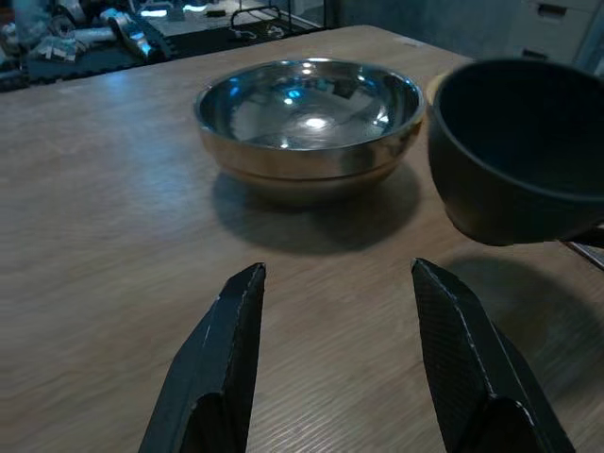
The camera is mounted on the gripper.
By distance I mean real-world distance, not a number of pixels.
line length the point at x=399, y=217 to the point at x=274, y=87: 0.16 metres
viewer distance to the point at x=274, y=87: 0.33 metres
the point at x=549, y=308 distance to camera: 0.22 metres
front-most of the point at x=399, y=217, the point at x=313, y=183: the point at x=313, y=183
